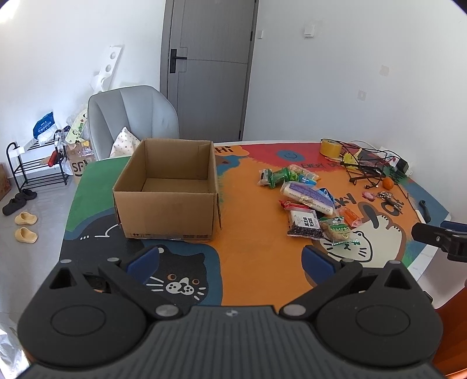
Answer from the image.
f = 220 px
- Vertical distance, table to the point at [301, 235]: 16 mm
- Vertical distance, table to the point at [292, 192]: 39 mm
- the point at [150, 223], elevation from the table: 46 mm
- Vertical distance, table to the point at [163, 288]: 0 mm
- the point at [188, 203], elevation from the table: 85 mm
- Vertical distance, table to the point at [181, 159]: 57 mm
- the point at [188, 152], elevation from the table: 74 mm
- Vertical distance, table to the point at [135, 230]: 30 mm
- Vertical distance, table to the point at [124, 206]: 76 mm
